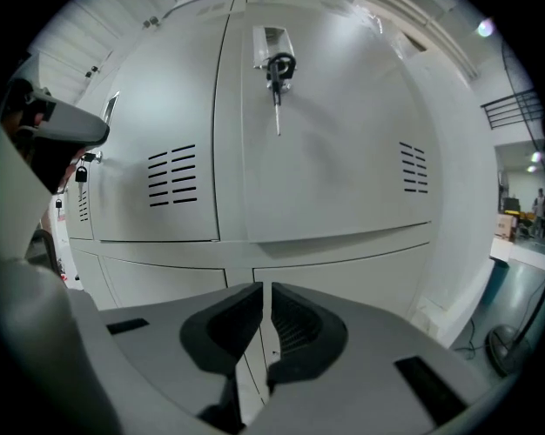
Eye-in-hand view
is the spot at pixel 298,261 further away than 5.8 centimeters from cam Yes
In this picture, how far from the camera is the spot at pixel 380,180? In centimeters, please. 10.8
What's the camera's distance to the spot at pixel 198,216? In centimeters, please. 11.9
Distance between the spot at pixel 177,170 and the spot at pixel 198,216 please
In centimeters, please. 5.4
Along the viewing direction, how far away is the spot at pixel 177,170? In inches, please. 4.5
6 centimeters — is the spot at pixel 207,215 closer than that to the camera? No
